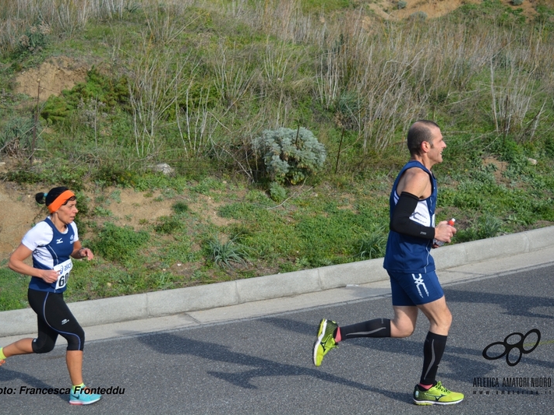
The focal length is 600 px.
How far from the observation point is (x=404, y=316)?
4.06 metres

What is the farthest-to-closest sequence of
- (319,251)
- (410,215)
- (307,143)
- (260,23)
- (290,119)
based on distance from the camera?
(260,23)
(290,119)
(307,143)
(319,251)
(410,215)

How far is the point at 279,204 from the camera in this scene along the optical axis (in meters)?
9.17

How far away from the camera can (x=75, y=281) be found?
275 inches

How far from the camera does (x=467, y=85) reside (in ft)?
44.3

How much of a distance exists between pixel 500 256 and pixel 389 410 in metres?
4.62

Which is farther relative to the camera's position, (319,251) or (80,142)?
(80,142)

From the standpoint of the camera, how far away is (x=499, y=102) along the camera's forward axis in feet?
39.9

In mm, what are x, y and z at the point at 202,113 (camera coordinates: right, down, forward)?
(-1372, -1729, 10899)

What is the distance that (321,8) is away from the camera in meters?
21.3

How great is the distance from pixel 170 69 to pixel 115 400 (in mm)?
8164

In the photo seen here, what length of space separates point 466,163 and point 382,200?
230 centimetres

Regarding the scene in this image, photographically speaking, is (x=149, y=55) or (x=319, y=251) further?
(x=149, y=55)

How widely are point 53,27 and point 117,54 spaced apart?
6.51ft

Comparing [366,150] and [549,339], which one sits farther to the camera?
[366,150]

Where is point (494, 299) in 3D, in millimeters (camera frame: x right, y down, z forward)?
(2313, 979, 6362)

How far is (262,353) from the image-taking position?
5265 mm

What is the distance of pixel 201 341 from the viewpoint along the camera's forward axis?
563 cm

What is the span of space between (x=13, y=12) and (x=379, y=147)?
8511mm

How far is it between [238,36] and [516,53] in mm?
6843

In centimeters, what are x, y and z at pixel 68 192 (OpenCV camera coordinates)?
(-151, -11, 428)

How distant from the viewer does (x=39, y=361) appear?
534cm

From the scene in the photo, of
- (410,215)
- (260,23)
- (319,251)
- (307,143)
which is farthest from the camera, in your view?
(260,23)
